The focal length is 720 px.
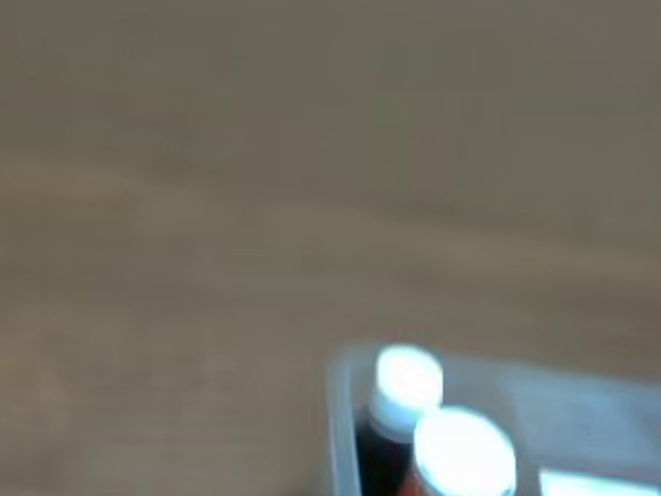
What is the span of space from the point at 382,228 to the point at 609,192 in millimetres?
229

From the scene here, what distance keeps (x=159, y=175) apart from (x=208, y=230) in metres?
0.10

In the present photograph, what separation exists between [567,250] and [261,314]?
13.34 inches

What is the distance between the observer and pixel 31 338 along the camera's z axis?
429 millimetres

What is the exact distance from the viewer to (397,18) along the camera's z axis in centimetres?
62.4

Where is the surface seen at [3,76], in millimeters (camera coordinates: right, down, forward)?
(-286, -151, 606)

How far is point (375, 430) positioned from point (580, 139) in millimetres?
476

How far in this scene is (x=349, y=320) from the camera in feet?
1.74

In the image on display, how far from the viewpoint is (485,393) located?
1.147 ft

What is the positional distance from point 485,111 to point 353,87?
0.12 metres

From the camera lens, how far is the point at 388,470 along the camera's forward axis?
0.979ft

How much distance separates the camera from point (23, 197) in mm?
565

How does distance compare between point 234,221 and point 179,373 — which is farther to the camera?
point 234,221

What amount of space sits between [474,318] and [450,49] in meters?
0.23

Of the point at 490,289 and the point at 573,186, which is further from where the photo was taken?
the point at 573,186

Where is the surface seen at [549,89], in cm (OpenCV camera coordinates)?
(18.8, -13.7, 66.9)

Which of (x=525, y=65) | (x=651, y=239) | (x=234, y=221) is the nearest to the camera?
(x=234, y=221)

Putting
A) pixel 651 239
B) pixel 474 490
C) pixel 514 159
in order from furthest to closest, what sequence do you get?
1. pixel 651 239
2. pixel 514 159
3. pixel 474 490

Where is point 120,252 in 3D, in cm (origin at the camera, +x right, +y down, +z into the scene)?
(-16.1, 0.3, 53.3)

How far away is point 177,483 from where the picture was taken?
1.195ft

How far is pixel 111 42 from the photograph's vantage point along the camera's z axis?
604 millimetres

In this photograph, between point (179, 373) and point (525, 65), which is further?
point (525, 65)

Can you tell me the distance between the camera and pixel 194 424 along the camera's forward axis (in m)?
0.41
